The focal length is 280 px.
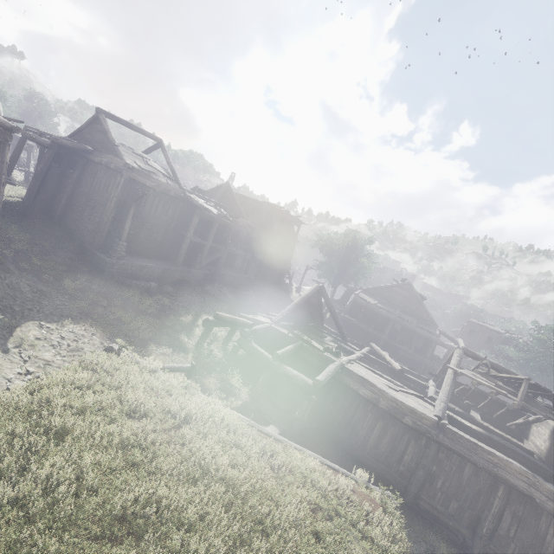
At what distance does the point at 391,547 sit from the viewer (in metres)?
5.17

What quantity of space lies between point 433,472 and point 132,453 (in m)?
12.2

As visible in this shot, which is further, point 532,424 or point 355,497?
point 532,424

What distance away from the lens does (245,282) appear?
29.2 meters

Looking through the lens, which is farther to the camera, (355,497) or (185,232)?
(185,232)

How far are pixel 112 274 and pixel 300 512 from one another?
56.6 feet

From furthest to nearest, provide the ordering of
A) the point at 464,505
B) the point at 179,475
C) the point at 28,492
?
1. the point at 464,505
2. the point at 179,475
3. the point at 28,492

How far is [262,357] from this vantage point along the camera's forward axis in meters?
13.3

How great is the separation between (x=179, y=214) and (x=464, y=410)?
2406 centimetres

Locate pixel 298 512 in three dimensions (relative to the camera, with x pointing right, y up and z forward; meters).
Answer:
(0.36, -4.05, 4.76)

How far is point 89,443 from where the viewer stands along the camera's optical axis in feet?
14.3

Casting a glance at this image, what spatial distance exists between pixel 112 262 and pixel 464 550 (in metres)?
21.6

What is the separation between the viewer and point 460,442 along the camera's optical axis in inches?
436

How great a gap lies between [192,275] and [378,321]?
67.4 ft

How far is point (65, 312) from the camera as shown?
12812 millimetres

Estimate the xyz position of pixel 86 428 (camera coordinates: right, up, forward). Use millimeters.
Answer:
(-3132, -2504, 4566)

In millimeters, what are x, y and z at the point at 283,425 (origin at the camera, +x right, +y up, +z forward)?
(289, -6603, 12320)

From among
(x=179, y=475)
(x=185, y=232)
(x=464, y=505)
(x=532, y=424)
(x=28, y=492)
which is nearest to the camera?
(x=28, y=492)

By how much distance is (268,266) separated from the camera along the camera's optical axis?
120 feet

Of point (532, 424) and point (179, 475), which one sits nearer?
point (179, 475)

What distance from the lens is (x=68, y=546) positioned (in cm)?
314

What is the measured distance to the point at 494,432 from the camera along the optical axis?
13.9m

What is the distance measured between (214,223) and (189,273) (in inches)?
188
